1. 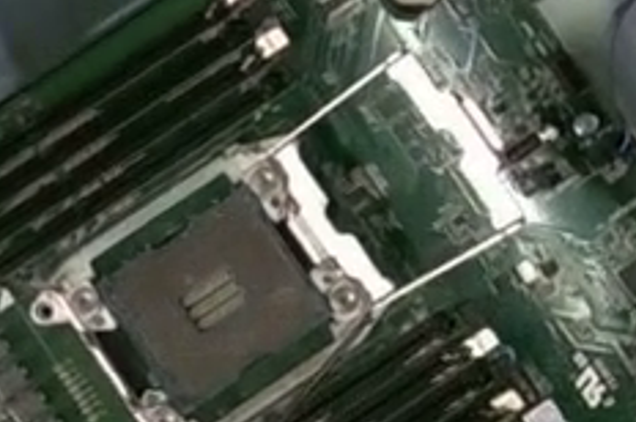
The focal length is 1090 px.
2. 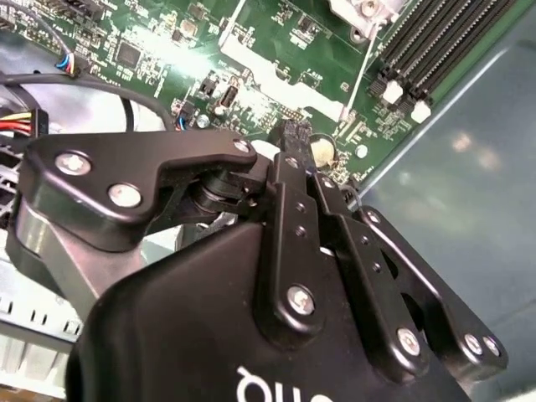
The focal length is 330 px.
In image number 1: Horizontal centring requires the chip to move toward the right.
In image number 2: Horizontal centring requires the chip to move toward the right.
